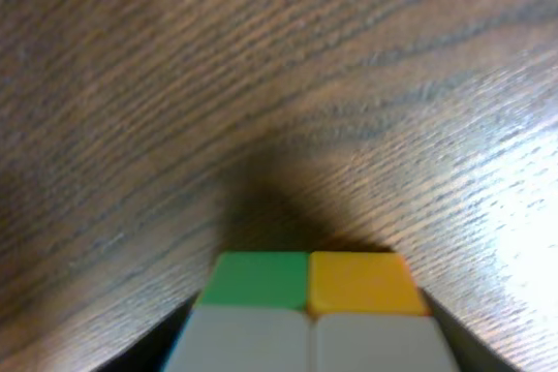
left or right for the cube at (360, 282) right
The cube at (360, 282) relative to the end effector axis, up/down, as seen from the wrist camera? up 1.7 centimetres
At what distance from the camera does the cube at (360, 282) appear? 8.0 centimetres
